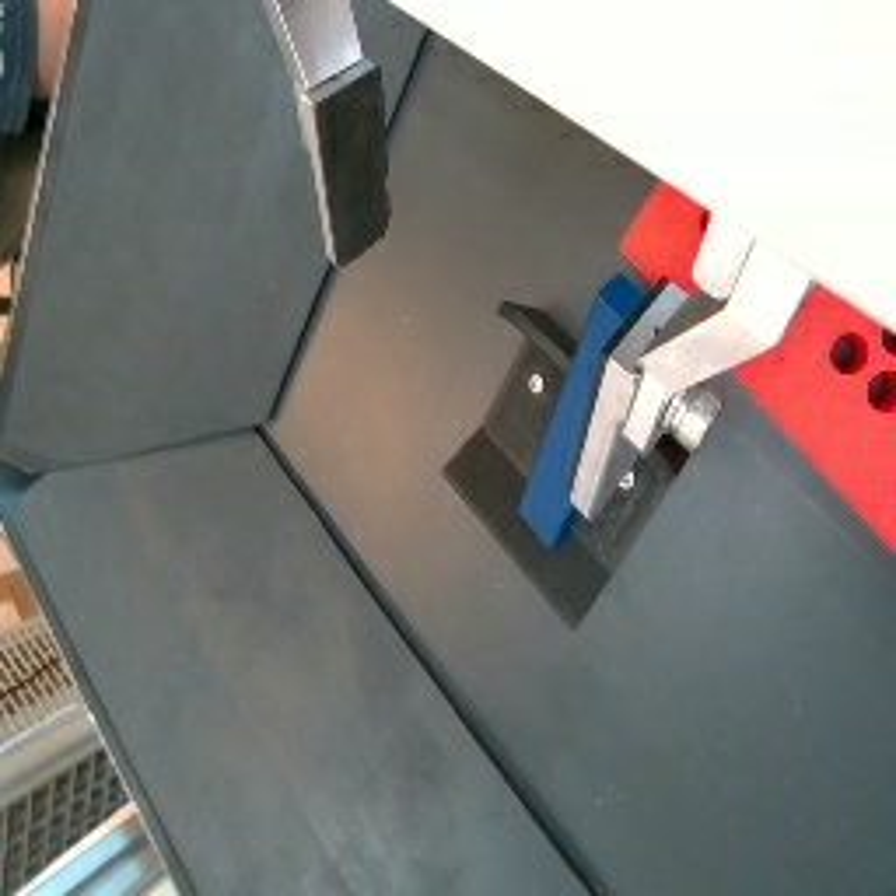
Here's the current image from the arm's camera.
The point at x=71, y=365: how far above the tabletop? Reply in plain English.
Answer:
It's 117mm up.
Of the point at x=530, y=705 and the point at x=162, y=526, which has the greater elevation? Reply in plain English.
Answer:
The point at x=162, y=526 is higher.
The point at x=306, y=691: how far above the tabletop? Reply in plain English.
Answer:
It's 63mm up.
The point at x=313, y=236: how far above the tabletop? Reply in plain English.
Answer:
It's 21mm up.
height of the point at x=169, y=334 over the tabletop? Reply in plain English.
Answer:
It's 74mm up.
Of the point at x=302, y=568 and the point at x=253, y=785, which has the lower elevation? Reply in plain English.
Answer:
It's the point at x=302, y=568.
